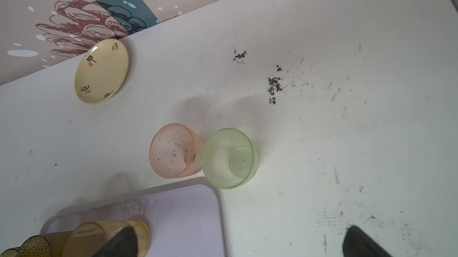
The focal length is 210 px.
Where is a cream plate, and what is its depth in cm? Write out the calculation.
Position in the image: (102, 72)
Edges: (86, 102), (117, 40)
Span in the image = √((117 − 86)² + (102 − 40)²) = 69 px
Real span ≈ 15.0 cm
Distance = focal length × real span / span in the image = 210 × 15.0 / 69 = 45.7 cm
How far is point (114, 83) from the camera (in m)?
0.475
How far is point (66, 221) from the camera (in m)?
0.415
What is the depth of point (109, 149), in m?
0.436
